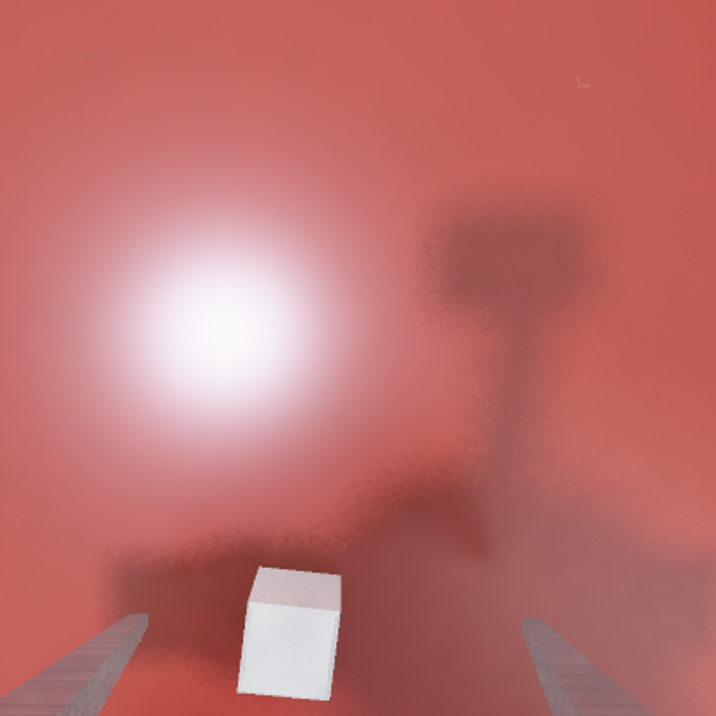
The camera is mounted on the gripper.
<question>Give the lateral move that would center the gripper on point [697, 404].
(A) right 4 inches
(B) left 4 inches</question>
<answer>(A)</answer>
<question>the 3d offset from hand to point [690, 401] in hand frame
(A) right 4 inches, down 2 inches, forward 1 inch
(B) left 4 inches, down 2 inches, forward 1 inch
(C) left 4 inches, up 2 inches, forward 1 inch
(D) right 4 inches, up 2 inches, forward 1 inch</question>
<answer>(D)</answer>
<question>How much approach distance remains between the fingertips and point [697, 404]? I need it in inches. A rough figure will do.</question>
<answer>1 inch</answer>
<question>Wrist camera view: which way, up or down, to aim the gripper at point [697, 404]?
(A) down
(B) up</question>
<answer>(B)</answer>
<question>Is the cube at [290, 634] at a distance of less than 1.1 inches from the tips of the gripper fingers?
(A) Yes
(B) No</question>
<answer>(A)</answer>
